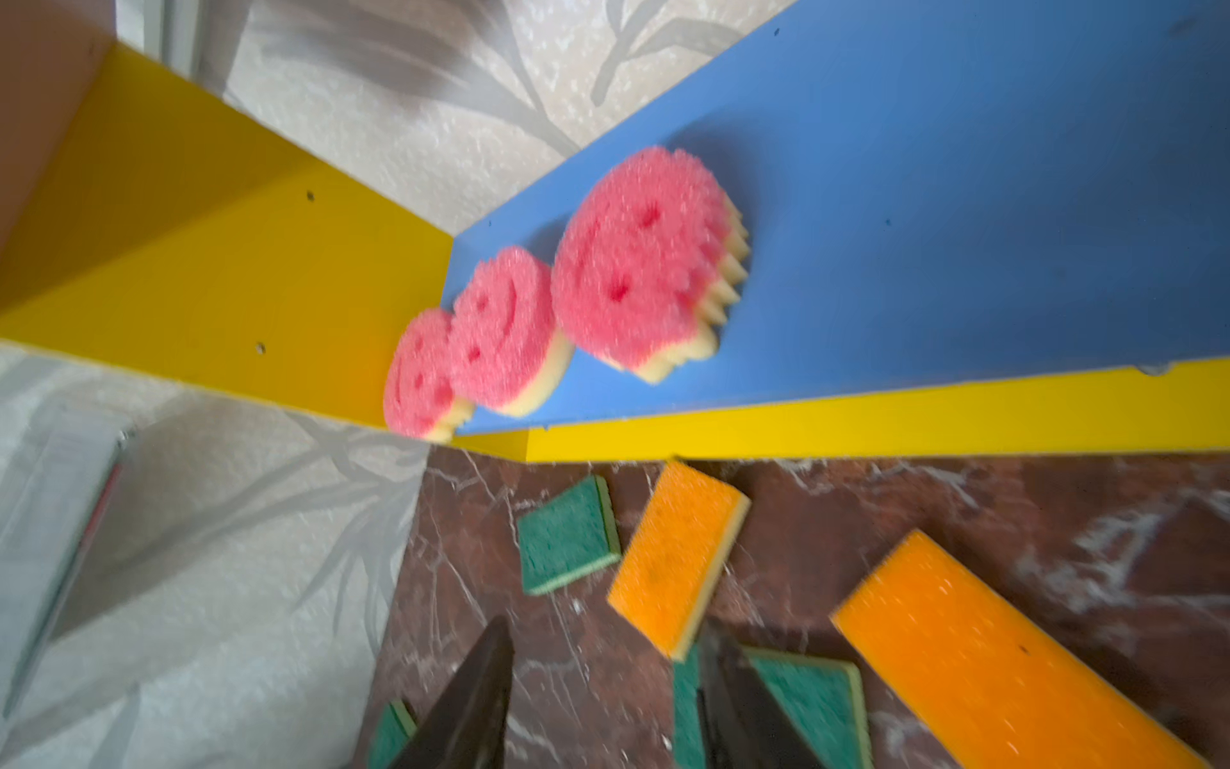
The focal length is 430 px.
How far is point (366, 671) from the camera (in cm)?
67.7
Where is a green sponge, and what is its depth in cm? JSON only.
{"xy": [570, 540], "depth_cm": 41.1}
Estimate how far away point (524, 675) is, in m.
0.428
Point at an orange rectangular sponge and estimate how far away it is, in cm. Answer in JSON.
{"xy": [1009, 700], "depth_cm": 19.8}
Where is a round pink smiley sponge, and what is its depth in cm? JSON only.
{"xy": [510, 354], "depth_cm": 25.8}
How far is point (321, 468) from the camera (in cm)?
63.9
